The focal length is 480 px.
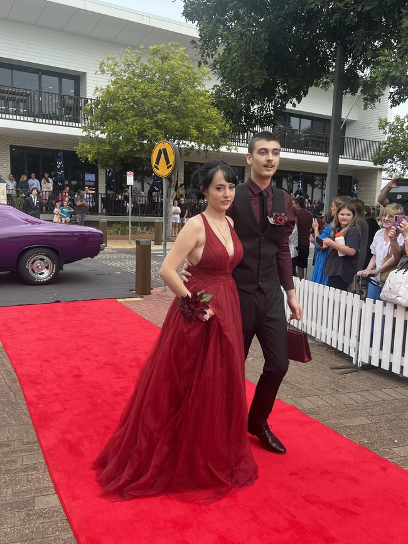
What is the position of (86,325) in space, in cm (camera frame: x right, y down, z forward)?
(-159, 73, 651)

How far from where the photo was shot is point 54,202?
66.8ft

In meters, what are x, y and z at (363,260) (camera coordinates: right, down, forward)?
(2.11, -0.15, 6.38)

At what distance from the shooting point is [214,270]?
9.25ft

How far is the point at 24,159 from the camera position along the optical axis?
72.4ft

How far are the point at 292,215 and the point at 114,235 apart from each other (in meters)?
17.9

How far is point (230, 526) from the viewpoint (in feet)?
8.03

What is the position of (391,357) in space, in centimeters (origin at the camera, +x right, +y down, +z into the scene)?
(187, 86, 480)

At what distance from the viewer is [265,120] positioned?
10.1 metres

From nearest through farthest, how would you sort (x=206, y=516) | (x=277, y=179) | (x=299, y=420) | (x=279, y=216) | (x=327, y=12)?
(x=206, y=516), (x=279, y=216), (x=299, y=420), (x=327, y=12), (x=277, y=179)

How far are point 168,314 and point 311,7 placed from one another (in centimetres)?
596

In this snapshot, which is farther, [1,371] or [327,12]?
[327,12]

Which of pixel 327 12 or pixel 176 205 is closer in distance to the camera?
pixel 327 12

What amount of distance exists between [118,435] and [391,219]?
12.6ft

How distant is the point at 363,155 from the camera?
30.5 metres

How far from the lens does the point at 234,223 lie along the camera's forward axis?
309 centimetres

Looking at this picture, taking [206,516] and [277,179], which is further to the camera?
[277,179]

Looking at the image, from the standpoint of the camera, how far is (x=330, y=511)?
2615 mm

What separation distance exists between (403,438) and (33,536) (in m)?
2.60

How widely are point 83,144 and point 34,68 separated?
20.8ft

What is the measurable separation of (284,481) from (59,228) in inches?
293

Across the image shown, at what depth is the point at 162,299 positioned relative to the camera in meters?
8.45

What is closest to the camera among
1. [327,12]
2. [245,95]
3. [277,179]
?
[327,12]
